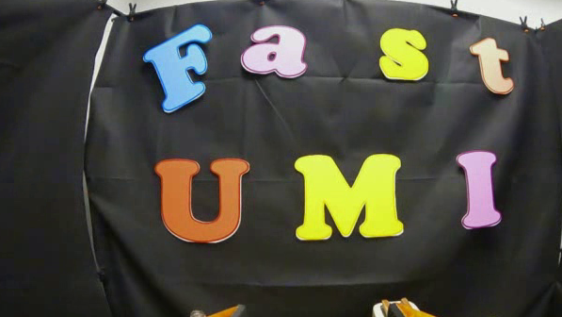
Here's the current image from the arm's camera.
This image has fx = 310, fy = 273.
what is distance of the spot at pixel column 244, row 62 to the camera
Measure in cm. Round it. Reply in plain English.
It's 97cm away.

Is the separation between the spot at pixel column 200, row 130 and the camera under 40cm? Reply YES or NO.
NO

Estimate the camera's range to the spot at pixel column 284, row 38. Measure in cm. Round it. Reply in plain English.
97cm or so.

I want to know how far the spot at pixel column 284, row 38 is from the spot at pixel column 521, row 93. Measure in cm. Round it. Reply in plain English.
Best guess: 85cm.

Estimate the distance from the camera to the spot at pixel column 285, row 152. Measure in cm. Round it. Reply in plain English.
Approximately 92cm.

